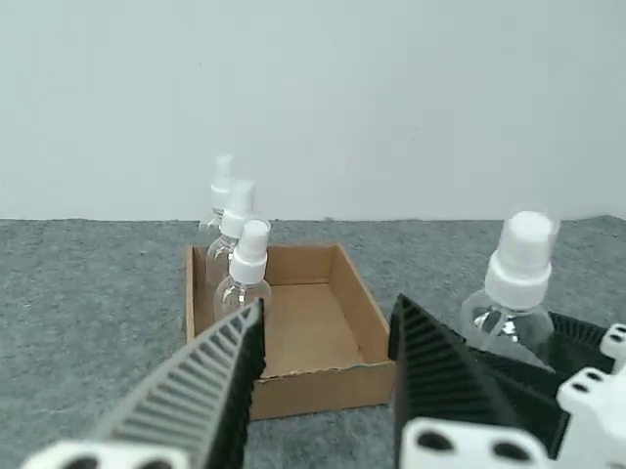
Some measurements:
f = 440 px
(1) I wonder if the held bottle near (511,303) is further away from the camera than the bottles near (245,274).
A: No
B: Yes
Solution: A
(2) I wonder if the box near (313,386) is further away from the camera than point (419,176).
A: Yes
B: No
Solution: B
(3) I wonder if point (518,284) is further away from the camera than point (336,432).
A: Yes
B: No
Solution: B
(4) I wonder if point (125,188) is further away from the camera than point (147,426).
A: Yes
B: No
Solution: A
